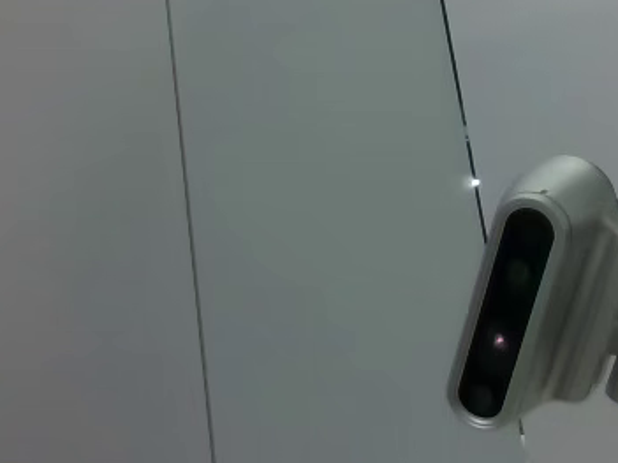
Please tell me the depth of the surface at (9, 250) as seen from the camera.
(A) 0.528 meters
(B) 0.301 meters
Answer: (A) 0.528 meters
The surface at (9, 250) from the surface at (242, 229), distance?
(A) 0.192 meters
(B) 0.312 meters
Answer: (A) 0.192 meters
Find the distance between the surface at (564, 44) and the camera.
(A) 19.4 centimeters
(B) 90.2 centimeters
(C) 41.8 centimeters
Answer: (B) 90.2 centimeters
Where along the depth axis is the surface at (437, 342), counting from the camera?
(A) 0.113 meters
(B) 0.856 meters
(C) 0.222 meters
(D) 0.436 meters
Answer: (B) 0.856 meters
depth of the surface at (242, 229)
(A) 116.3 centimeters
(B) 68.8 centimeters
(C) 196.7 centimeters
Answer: (B) 68.8 centimeters
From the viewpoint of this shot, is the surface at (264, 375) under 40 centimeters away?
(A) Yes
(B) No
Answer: (B) No
